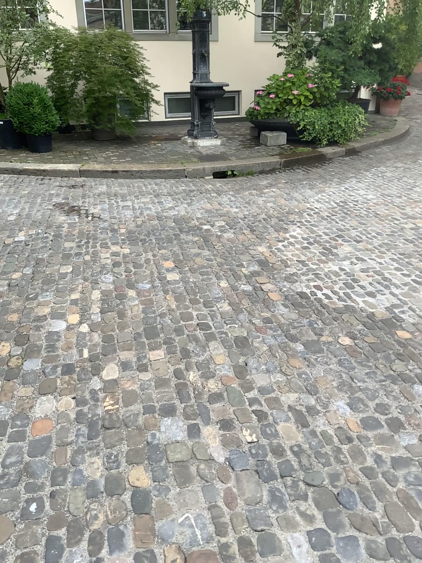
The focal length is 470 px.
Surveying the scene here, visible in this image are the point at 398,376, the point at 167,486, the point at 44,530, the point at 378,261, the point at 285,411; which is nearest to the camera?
the point at 44,530

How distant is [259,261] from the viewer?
3908 millimetres

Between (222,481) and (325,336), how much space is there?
128 centimetres

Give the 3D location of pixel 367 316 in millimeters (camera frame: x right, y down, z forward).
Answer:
(1035, 273, 3084)

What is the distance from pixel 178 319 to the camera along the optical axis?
305cm

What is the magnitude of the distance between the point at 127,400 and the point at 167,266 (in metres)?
1.65

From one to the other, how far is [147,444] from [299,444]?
2.18ft

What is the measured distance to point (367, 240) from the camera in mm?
4383

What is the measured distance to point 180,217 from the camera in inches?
195

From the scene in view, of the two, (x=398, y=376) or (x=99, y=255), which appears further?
(x=99, y=255)

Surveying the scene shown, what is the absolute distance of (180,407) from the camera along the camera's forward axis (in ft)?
7.45

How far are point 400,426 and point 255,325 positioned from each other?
1080 mm

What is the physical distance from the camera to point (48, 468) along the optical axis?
6.28 feet

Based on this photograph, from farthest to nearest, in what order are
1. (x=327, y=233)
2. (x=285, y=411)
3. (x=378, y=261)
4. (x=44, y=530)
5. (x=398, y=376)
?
(x=327, y=233) → (x=378, y=261) → (x=398, y=376) → (x=285, y=411) → (x=44, y=530)

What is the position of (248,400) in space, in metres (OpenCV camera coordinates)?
(0.19, 0.62, 2.32)

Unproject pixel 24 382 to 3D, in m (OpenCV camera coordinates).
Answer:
(-0.95, 0.55, 2.40)

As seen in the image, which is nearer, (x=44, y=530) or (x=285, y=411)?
(x=44, y=530)

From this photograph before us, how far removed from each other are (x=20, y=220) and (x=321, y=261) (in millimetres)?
3112

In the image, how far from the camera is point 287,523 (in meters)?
1.71

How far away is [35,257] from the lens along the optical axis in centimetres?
392

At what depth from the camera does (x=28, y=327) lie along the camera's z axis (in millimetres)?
2889

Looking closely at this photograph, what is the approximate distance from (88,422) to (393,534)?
133cm
